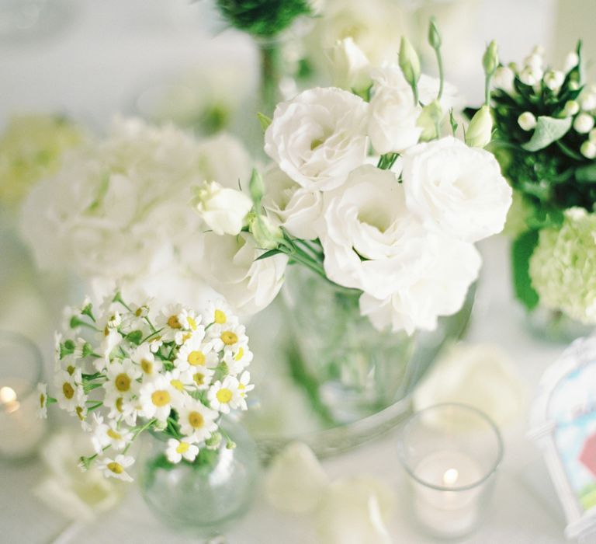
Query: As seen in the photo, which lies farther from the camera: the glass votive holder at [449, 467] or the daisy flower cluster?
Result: glass votive holder
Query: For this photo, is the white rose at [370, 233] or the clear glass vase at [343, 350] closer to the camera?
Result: white rose
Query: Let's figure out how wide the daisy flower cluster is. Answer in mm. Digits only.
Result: 109
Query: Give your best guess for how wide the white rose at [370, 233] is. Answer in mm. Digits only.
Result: 66
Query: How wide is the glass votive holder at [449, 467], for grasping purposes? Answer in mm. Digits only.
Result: 58
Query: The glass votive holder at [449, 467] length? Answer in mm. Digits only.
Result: 84
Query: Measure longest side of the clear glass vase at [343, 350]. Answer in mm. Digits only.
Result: 110
